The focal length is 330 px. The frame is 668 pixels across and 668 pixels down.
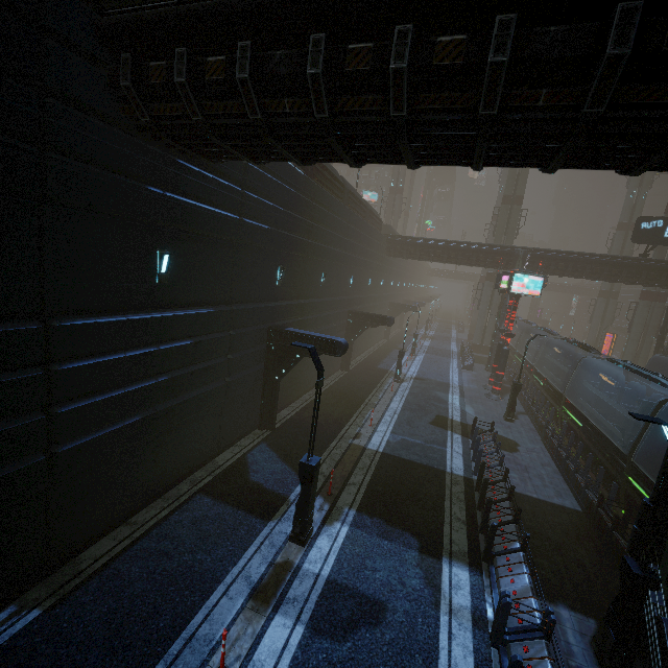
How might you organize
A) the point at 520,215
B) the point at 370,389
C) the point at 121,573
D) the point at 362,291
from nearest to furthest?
the point at 121,573, the point at 370,389, the point at 362,291, the point at 520,215

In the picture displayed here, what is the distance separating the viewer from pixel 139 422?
916cm

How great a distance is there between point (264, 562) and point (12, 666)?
15.9 ft

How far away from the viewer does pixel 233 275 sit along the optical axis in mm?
12188

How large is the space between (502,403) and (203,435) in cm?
2087

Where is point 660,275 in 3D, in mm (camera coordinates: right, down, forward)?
(26932, -4869, 27578)

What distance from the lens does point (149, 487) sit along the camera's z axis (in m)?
10.3

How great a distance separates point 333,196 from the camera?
19.2 m

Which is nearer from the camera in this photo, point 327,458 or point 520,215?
point 327,458

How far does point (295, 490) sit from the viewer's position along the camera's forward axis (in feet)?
38.5

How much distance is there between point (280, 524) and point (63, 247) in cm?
908

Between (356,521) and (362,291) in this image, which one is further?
(362,291)

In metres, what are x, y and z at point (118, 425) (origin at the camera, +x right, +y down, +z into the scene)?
(-5.55, 2.35, 8.60)

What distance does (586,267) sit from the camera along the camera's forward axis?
29188 millimetres

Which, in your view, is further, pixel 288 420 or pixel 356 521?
pixel 288 420

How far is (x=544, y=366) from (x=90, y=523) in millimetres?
29220

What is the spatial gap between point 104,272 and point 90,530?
660cm

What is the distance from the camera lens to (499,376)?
81.4 feet

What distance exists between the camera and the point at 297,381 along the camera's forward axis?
1978cm

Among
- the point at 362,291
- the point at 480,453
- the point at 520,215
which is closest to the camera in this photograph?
the point at 480,453

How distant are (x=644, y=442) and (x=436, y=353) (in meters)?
26.8

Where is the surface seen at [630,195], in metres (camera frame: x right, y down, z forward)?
(38.73, -18.04, 43.56)

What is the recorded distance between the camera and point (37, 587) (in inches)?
290
